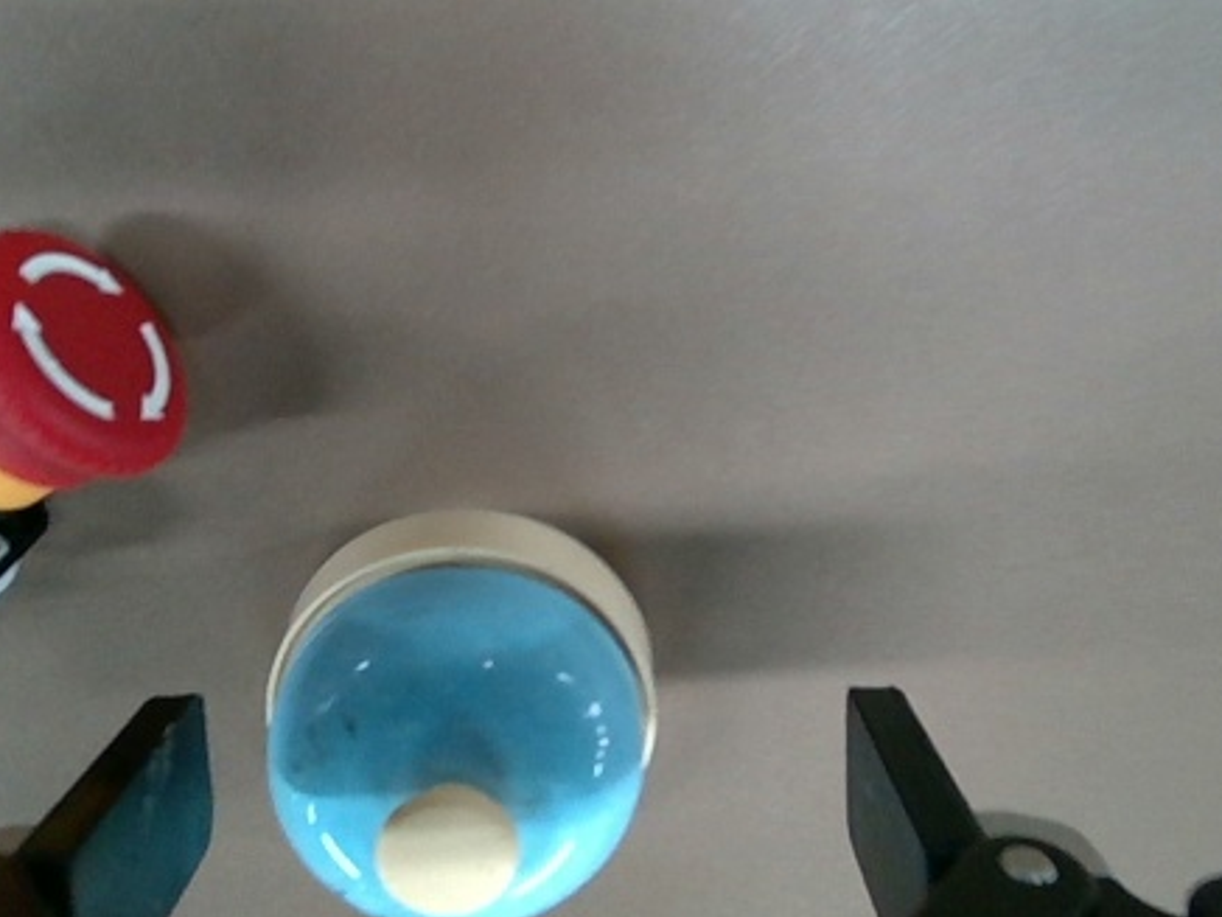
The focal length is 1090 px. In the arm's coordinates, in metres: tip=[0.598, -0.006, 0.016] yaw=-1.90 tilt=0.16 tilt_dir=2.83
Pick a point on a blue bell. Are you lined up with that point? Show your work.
Blue bell: at (461, 719)
Spot straight below the gripper: (526, 710)
Error right in the image ≈ -0.009 m
Error up in the image ≈ 0.007 m
Image right, in the arm's axes = (cos(yaw), sin(yaw)) = (cos(-1.90), sin(-1.90)) = (-0.323, -0.946)
Image up, in the arm's axes = (-sin(yaw), cos(yaw)) = (0.946, -0.323)
Move = error right · image right + error up · image up = -0.009 · (-0.323, -0.946) + 0.007 · (0.946, -0.323) = (0.010, 0.006) m
New position = tip + move = (0.598, -0.006) + (0.010, 0.006) = (0.608, 0.000) m
Distance to move = √(0.010² + 0.006²) = 0.012 m
Lined up (within 0.02 m)? 0.012 < 0.02, so yes
